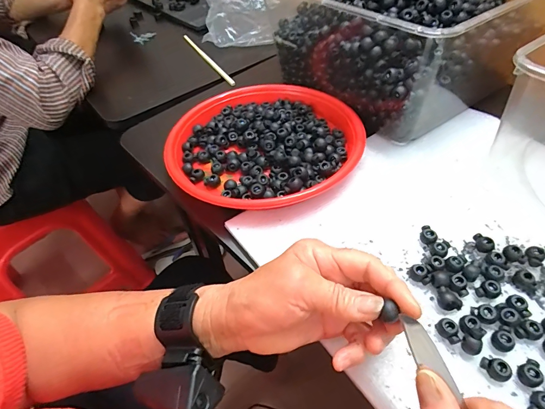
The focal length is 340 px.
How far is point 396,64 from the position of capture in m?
0.389

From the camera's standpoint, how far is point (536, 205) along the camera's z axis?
35.4 cm

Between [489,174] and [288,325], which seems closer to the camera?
[288,325]

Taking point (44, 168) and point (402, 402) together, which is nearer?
point (402, 402)

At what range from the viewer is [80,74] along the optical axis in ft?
1.810

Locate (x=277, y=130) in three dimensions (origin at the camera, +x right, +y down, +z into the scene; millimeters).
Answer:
(6, -93, 431)

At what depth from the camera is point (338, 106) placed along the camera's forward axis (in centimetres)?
45.7

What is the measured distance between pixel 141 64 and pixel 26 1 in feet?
1.114

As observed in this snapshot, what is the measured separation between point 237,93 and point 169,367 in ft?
1.243

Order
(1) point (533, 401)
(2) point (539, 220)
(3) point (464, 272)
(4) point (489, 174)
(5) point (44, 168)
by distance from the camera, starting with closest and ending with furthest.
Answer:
1. (1) point (533, 401)
2. (3) point (464, 272)
3. (2) point (539, 220)
4. (4) point (489, 174)
5. (5) point (44, 168)

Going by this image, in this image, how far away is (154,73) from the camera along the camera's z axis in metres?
0.677

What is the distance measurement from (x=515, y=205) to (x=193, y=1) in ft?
2.536

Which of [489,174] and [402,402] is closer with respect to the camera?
[402,402]

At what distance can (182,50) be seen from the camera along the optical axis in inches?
26.91

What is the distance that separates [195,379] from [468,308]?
0.750 feet

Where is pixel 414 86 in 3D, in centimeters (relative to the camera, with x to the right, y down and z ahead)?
(15.2, -12.7, 37.0)

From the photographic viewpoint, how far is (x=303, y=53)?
479mm

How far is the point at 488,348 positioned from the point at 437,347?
4.0cm

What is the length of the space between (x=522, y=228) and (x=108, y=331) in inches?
15.55

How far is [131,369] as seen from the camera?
0.948ft

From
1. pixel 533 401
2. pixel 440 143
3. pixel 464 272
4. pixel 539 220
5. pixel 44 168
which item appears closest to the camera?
pixel 533 401

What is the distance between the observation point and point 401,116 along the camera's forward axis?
1.303 ft

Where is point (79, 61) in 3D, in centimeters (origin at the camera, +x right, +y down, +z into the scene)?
(-31.0, -23.0, 55.0)
